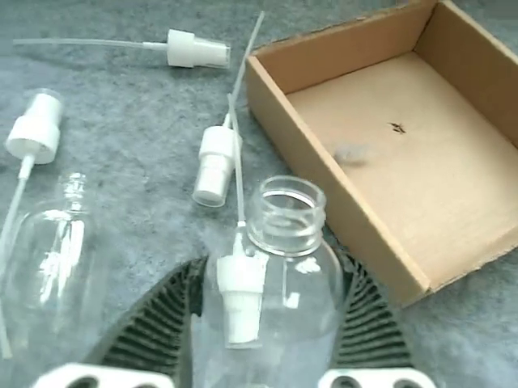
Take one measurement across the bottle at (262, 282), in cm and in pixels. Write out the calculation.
Physical size ≈ 4.1 cm
Edge pixels: (204, 279), (343, 287)
Apparent size = sqrt((343 - 204)^2 + (287 - 279)^2) = 139 px
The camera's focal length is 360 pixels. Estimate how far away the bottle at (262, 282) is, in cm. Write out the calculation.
Distance from the camera = focal length * physical size / apparent size = 360 * 4.1 / 139 = 10.6 cm
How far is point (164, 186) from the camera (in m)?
0.200
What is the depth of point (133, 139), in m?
0.213
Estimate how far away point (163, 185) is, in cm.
20.0
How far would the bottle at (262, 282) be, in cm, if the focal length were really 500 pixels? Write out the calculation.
Distance from the camera = focal length * physical size / apparent size = 500 * 4.1 / 139 = 14.7 cm
